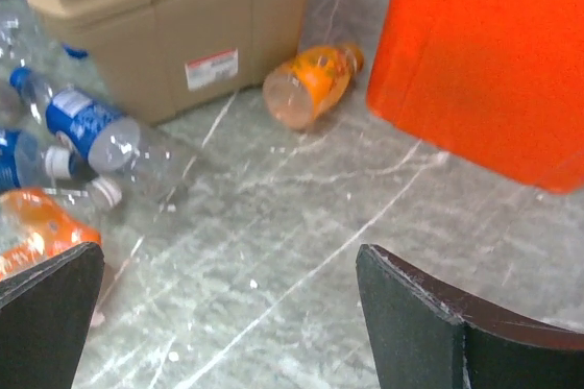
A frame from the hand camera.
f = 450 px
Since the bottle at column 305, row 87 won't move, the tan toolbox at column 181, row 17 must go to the right in the image to meet it.
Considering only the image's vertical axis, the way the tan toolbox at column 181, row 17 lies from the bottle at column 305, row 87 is up.
